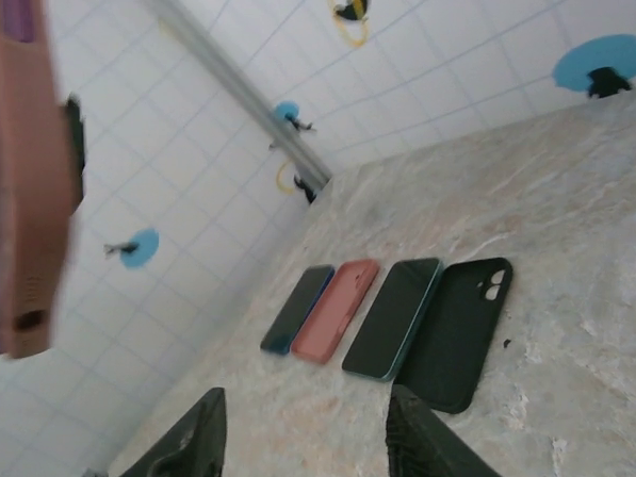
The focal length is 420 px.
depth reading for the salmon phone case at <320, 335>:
50.7 centimetres
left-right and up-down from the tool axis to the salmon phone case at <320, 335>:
right by 1.9 centimetres / down by 23.6 centimetres
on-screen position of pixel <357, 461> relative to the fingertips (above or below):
below
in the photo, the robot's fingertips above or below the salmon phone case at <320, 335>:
below
